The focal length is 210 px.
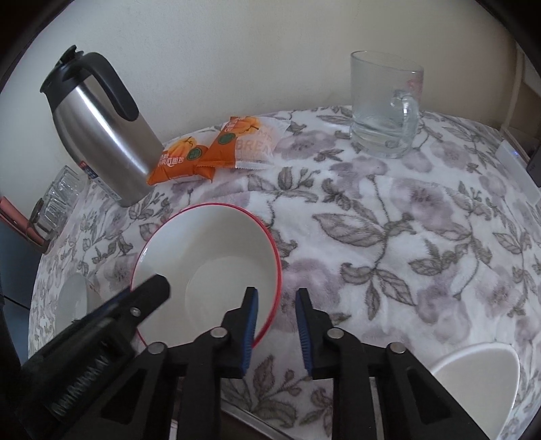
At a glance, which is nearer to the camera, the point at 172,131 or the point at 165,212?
the point at 165,212

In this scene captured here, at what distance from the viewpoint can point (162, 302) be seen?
0.375 feet

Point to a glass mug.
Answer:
(385, 105)

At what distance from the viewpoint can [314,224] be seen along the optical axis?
18.1 cm

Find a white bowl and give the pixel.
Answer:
(473, 382)

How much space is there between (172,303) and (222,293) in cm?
4.3

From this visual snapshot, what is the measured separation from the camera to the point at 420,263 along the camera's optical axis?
142 mm

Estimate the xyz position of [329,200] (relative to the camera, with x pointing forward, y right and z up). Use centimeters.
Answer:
(18.8, 5.1, 3.6)

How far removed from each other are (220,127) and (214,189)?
151 millimetres

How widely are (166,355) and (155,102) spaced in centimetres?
41.8

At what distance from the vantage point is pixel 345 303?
5.81 inches

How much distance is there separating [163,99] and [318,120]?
28.4 centimetres

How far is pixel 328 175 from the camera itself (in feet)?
0.67

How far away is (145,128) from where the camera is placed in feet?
0.76

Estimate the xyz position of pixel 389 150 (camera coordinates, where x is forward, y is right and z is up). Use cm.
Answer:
(19.5, 13.1, 10.1)

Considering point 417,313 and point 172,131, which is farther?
point 172,131

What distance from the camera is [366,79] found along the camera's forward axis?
0.464 ft

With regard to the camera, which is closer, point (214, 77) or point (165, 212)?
point (165, 212)

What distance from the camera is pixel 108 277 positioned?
0.21 meters
